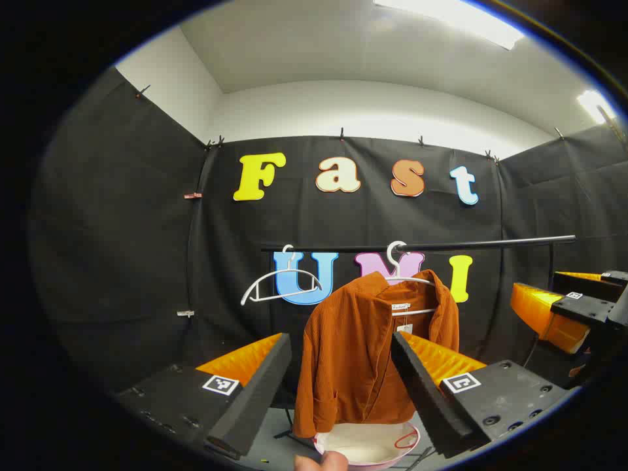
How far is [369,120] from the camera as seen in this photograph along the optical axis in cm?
124.4

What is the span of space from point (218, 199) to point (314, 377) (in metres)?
1.117

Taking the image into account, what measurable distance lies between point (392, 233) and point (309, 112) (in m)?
1.179

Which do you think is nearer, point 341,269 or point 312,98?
point 341,269

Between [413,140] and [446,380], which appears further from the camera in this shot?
[413,140]

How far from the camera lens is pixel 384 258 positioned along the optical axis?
3.197 feet

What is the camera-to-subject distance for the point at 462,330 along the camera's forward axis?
2.849ft

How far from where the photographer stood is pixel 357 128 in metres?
1.207

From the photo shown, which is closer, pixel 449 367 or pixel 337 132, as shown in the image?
pixel 449 367

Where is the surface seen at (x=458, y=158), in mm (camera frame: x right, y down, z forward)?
(920, -582, 1031)

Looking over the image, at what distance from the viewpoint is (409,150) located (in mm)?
1083

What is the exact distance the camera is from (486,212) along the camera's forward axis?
0.953 meters

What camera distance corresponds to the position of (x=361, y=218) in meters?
1.052

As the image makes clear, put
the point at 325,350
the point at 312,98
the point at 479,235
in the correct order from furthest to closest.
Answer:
the point at 312,98 → the point at 479,235 → the point at 325,350

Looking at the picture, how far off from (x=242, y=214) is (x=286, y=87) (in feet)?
4.538

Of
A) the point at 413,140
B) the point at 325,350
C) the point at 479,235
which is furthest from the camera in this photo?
the point at 413,140

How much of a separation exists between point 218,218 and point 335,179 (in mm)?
708

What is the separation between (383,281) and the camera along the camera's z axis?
1.422 feet

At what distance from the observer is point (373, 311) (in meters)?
0.391

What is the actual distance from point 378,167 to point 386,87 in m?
1.151

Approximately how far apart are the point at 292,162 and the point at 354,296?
978mm

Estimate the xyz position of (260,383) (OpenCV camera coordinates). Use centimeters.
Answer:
(-3.0, 8.3, 7.8)

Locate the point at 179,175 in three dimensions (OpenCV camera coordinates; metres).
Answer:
(-0.783, -0.386, 0.975)
